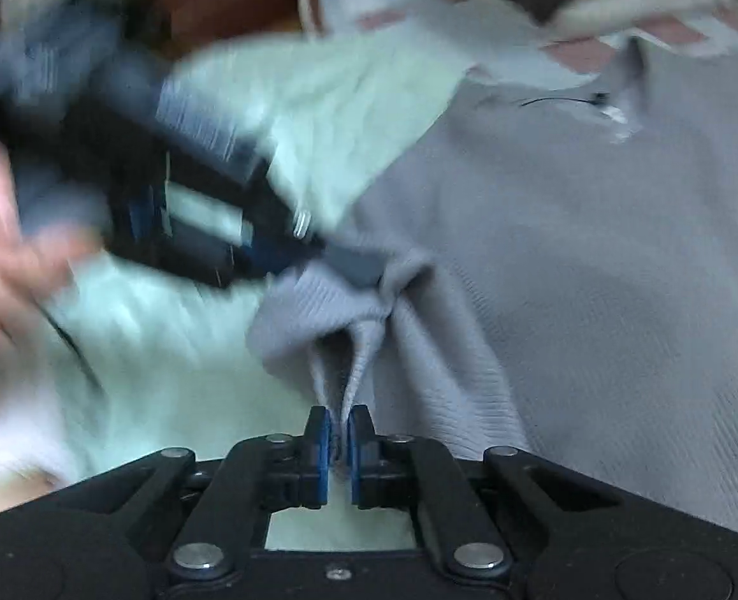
Out of the spot at column 235, row 86 and the spot at column 362, row 188, the one further from the camera is the spot at column 235, row 86.
The distance from the camera to the spot at column 580, row 15 is 37.1 centimeters.
Comparing the spot at column 93, row 128 with the spot at column 563, row 445, the object at greater depth is the spot at column 563, row 445.
The distance of the spot at column 93, row 128 from the spot at column 580, row 15 is about 44.1 centimeters.
The spot at column 241, row 517 appears at a camera distance of 6.5 centimeters.
Along the camera's viewing axis, the spot at column 589, row 185 is 25.6 centimeters out.
The spot at column 589, row 185 and the spot at column 235, row 86 are 36.6 centimeters apart.
